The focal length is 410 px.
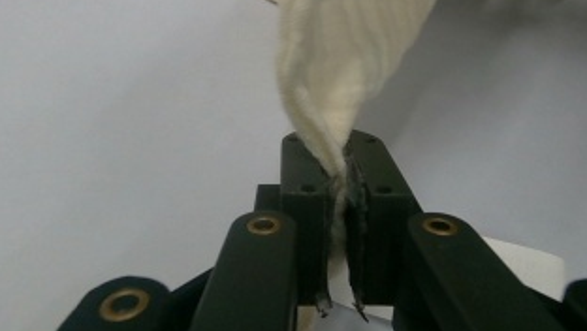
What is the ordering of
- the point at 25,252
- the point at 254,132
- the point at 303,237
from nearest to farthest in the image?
the point at 303,237 → the point at 25,252 → the point at 254,132

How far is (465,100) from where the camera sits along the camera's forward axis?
0.523 ft

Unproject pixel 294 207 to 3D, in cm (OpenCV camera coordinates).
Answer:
(0.0, 0.9, 8.3)

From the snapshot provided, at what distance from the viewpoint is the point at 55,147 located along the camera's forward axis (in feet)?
0.44

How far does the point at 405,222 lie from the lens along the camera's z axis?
0.08 m

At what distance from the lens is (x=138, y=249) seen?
12.1 centimetres

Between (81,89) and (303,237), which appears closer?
(303,237)

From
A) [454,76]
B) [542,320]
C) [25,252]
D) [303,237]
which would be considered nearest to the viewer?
[542,320]

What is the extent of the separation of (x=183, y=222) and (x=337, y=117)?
0.06 m

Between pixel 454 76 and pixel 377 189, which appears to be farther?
pixel 454 76

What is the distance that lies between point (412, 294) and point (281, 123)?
8.6cm

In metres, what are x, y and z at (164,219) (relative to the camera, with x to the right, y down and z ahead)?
(-0.039, 0.017, 0.126)

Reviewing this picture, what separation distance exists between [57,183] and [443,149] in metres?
0.13

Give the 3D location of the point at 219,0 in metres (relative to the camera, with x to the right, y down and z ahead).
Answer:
(-0.031, -0.069, 0.172)

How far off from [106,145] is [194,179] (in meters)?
0.03

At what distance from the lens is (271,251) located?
0.228 feet

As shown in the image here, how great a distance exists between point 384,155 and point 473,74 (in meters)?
0.09

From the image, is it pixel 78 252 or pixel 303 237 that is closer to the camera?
pixel 303 237

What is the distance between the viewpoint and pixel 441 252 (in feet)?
0.22

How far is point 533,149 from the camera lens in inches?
5.94

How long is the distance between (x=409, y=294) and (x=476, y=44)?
0.452 ft

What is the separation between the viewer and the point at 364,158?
0.318ft

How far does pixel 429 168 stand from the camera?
0.14 m
